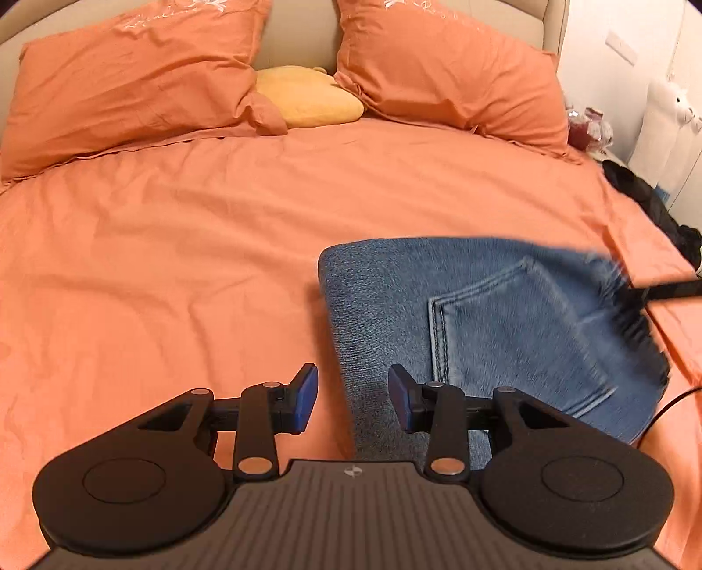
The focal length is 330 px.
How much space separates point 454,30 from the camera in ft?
1.733

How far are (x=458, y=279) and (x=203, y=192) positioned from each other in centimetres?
32.1

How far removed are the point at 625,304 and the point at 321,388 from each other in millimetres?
305

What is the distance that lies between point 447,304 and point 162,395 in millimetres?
228

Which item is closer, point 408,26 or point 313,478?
point 313,478

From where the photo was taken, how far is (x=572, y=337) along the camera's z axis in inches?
8.67

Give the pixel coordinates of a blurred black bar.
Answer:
(667, 292)

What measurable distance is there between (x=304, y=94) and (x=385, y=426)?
23.32 inches

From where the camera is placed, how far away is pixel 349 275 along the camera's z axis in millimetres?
242

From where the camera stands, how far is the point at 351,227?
0.354 m

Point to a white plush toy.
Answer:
(671,110)

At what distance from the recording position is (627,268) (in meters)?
0.395

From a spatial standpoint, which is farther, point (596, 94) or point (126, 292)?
point (596, 94)

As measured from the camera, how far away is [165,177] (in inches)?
15.51

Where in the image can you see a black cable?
(671, 404)

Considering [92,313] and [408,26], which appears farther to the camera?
[408,26]

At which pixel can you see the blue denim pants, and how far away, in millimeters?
(492, 325), 223 millimeters

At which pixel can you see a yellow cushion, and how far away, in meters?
(307, 97), 0.533 meters

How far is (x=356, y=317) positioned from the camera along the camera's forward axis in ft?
0.735

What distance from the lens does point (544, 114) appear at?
622 mm

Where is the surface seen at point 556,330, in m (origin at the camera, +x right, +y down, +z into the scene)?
(0.162, 0.031, 0.222)

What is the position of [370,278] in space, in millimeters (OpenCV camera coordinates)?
(13, -10, 239)
